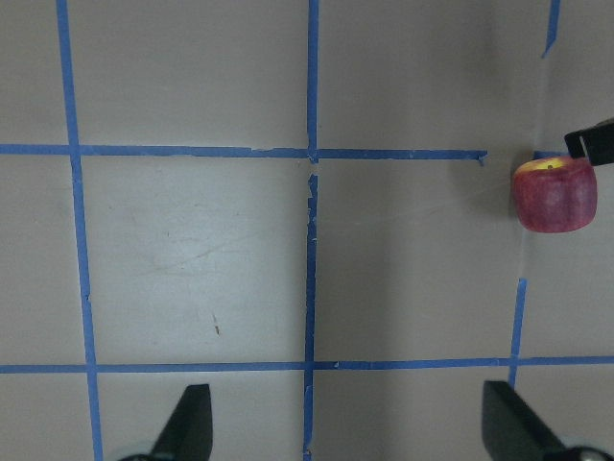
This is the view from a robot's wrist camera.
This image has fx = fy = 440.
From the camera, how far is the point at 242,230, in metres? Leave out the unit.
0.47
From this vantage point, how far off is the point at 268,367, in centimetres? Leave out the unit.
51
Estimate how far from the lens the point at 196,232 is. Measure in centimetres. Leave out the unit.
47
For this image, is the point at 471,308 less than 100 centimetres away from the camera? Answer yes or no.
yes
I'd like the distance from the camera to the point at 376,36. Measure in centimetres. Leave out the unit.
44
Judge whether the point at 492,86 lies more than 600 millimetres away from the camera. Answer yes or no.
no
